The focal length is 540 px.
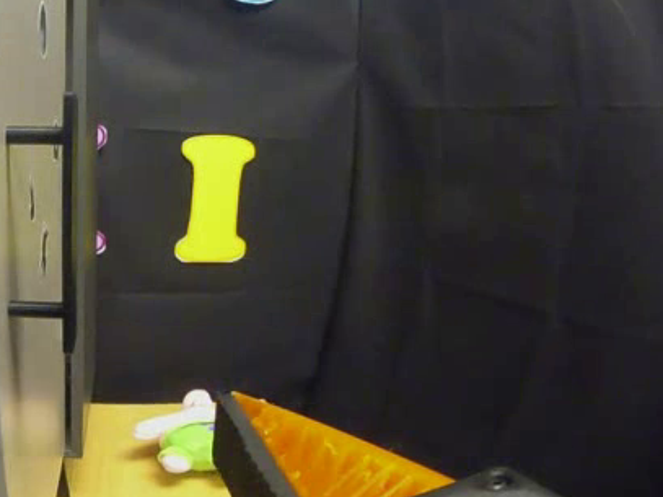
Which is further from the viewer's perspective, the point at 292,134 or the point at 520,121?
the point at 292,134

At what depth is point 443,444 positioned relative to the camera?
0.960 m

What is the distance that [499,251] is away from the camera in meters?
0.877

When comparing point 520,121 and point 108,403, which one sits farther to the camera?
point 108,403

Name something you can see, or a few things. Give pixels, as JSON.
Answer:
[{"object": "door", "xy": [7, 224]}]

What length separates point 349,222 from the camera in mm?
1167

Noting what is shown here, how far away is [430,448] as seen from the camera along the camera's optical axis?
0.983 meters

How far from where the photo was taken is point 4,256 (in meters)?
0.191

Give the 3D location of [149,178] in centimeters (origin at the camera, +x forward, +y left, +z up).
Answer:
(94.1, 34.6, 15.1)

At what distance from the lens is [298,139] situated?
42.04 inches

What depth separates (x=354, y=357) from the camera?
1164mm

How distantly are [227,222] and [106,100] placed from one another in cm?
36.7

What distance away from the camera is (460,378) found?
942mm

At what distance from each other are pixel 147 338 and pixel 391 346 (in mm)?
510

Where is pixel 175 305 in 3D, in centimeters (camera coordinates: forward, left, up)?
(104.4, 31.5, -13.6)

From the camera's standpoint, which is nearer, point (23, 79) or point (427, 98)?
point (23, 79)

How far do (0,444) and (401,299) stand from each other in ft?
2.996

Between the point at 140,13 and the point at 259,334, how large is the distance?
806 millimetres
